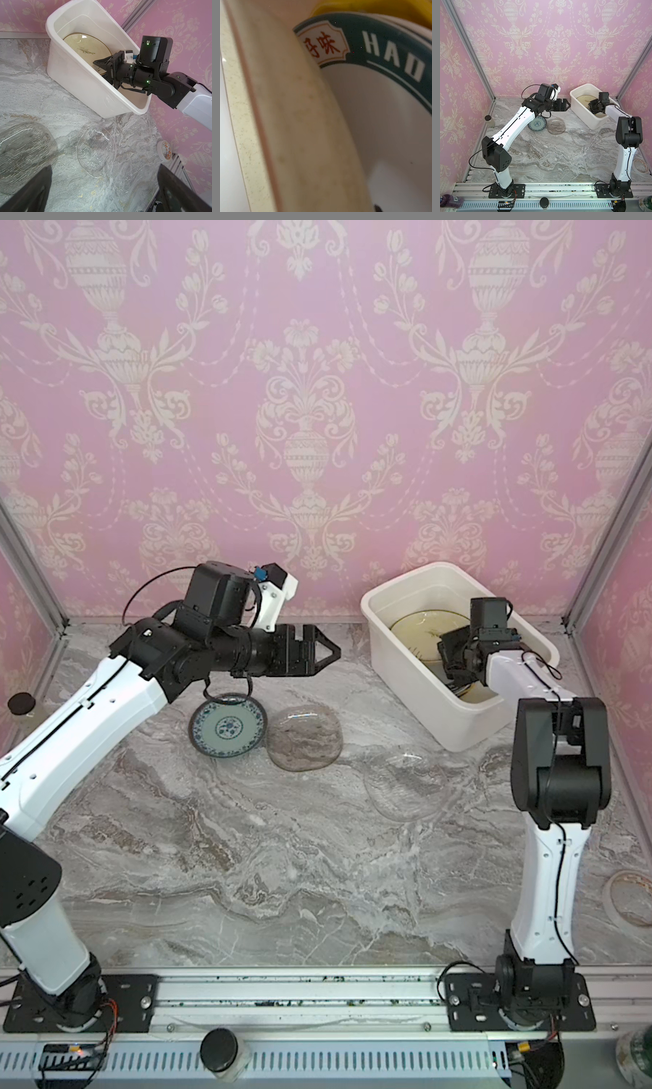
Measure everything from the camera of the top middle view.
**Question:** Looking at this photo, what's the depth of pixel column 339, row 24?
**Answer:** 96 mm

**Question:** Taking depth into account, what's the distance between pixel column 235, row 107 and pixel column 353, row 21?
**Answer:** 122 mm

**Question:** depth from camera for pixel column 427, row 31
**Answer:** 74 mm

